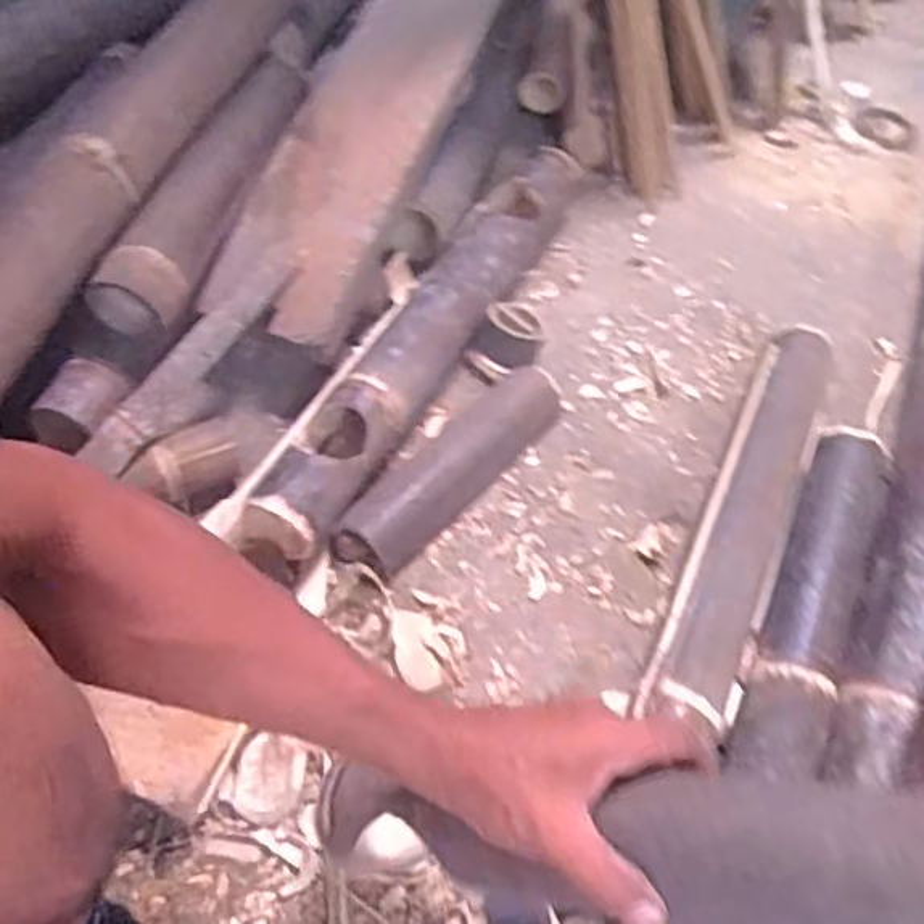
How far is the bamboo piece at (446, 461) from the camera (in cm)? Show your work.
Edges: (350, 563), (548, 375)
Real span ≈ 24.0 cm
Span in the image = sqrt((548 - 350)^2 + (563 - 375)^2) = 273 px
Focal length ≈ 920 px
Distance = focal length * real span / span in the image = 920 * 24.0 / 273 = 80.9 cm
